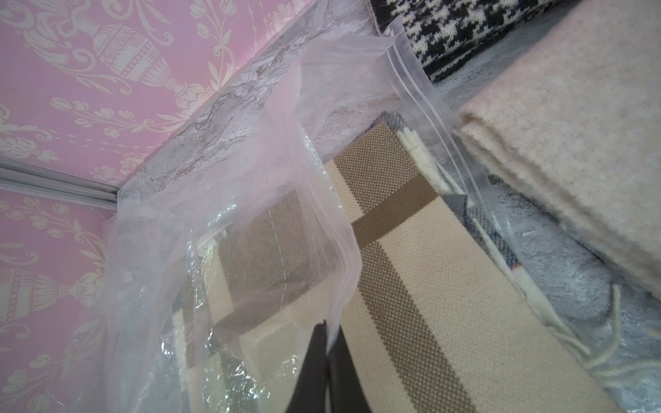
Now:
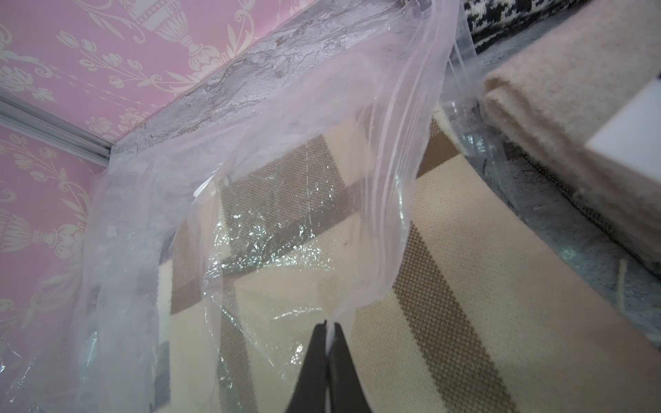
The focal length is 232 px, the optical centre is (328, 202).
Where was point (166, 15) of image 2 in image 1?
[147, 64]
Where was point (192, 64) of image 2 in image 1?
[180, 103]
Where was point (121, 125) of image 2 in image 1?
[123, 169]
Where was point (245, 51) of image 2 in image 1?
[228, 83]
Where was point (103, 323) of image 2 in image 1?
[132, 367]
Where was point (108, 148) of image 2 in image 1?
[115, 192]
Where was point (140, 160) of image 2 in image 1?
[144, 204]
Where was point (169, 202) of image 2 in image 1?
[175, 245]
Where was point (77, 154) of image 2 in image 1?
[87, 204]
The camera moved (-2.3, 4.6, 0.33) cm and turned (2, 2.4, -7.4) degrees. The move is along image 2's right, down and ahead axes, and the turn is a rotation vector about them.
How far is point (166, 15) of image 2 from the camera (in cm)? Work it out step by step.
Same point in image 1: (147, 64)
Lens distortion: small, but non-square pixels can throw off triangulation
Depth ≈ 37.4 cm
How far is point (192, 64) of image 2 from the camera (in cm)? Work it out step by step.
Same point in image 1: (180, 103)
Lens distortion: small, but non-square pixels can throw off triangulation
Depth ≈ 44.5 cm
